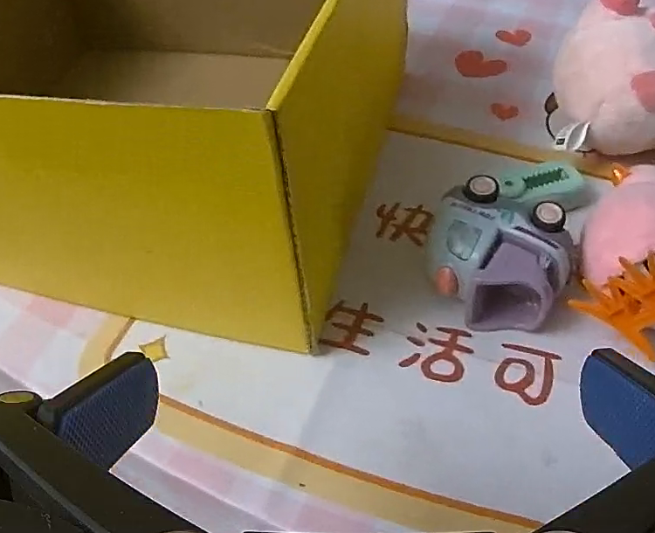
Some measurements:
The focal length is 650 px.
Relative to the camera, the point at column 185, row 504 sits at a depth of 23.7 cm.
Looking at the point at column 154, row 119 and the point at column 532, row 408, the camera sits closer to the point at column 154, row 119.
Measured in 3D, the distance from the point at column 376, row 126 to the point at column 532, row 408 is 15.9 cm.
